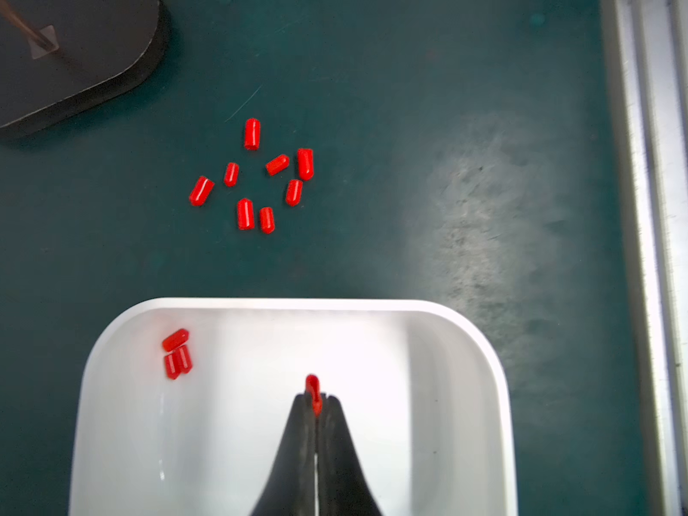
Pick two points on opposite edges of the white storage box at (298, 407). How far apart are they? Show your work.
Physical span ≈ 24.0 cm
Endpoints: (79, 407), (508, 407)
Span in pixels = 508 − 79 = 429 px
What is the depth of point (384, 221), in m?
0.237
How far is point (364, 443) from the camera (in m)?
0.214
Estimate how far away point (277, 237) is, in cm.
23.9
